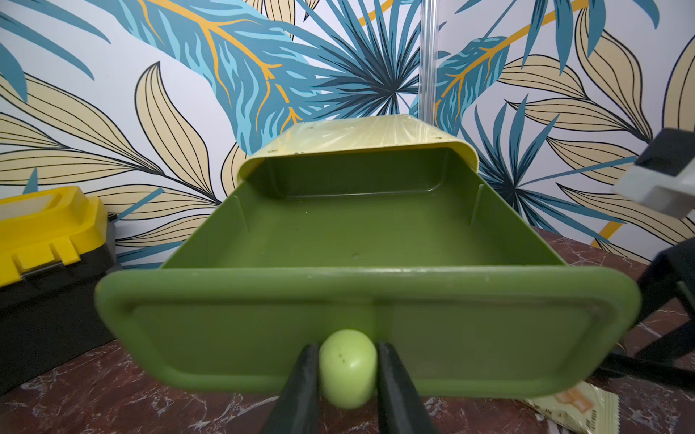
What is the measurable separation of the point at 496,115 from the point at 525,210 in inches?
8.67

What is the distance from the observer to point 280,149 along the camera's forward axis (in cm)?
20.7

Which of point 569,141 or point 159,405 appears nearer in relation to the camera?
point 159,405

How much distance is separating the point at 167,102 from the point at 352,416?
1.738 feet

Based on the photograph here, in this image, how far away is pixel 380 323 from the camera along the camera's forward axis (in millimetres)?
91

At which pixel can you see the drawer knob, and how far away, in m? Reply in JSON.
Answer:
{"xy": [348, 369], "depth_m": 0.080}

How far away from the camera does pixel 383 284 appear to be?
82mm

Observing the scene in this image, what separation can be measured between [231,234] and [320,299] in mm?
125

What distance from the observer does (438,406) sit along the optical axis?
0.24 metres

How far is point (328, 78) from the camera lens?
57.0 cm

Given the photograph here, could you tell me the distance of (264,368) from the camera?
10.7 centimetres

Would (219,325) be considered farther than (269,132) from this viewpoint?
No

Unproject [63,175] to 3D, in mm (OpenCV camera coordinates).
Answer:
(-451, -60, 387)

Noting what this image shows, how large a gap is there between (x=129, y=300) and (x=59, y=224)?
30.6 cm

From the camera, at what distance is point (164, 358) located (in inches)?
4.18

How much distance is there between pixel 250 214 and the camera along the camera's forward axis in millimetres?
214

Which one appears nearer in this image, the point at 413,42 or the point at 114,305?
the point at 114,305

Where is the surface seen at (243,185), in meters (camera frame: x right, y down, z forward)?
(-0.086, -0.023, 0.202)
